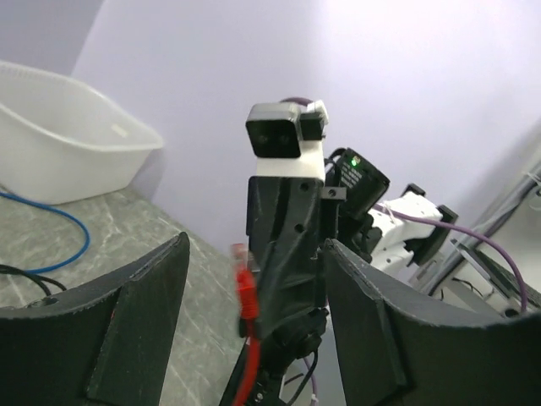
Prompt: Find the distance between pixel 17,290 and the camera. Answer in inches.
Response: 16.6 in

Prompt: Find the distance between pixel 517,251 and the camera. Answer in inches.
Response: 31.7 in

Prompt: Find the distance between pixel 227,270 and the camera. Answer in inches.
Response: 30.1 in

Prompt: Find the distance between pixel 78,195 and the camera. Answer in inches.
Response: 24.9 in

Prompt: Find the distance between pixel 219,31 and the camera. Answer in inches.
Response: 29.2 in

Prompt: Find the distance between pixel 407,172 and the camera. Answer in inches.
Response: 28.8 in

